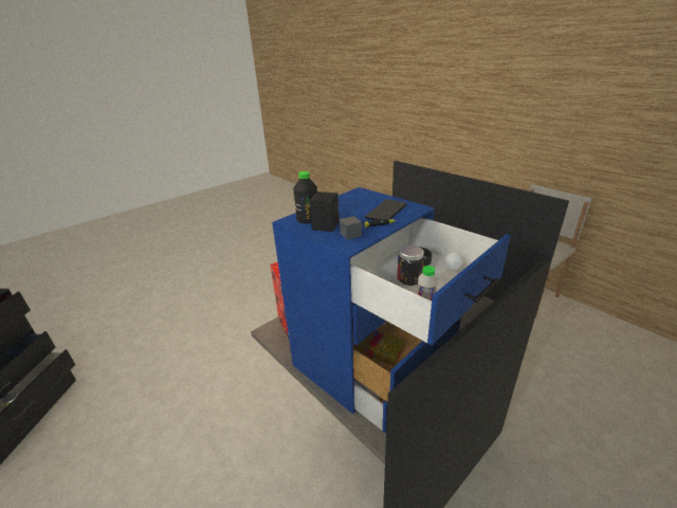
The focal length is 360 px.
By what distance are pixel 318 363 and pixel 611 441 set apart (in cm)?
174.4

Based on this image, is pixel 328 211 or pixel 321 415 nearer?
pixel 328 211

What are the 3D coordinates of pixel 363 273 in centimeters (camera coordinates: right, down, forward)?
(6.1, 4.8, 89.7)

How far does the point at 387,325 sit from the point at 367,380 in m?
0.29

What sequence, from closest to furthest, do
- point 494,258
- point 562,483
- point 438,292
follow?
point 438,292, point 494,258, point 562,483

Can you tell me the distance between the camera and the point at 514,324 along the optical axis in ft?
4.54

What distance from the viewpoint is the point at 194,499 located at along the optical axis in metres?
1.73

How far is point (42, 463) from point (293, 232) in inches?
80.83

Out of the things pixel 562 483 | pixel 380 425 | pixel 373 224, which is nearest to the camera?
pixel 373 224

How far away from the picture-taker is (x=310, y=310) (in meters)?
1.12

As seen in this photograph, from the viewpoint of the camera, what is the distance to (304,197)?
102.6cm

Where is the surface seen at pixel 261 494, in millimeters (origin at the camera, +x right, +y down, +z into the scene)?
(-367, 1151, 1738)

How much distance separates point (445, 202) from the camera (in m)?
1.67

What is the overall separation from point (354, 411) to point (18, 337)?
6.904ft

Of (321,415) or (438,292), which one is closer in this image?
(438,292)

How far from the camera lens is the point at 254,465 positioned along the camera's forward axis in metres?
1.86

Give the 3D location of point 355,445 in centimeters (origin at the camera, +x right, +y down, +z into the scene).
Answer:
(9.3, 101.6, 193.5)

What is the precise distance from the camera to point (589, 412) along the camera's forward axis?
2.05 m

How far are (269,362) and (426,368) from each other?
1723 millimetres

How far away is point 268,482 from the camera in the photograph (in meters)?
1.79

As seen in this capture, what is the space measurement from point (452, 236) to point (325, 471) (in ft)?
4.63

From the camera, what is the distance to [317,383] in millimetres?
1287
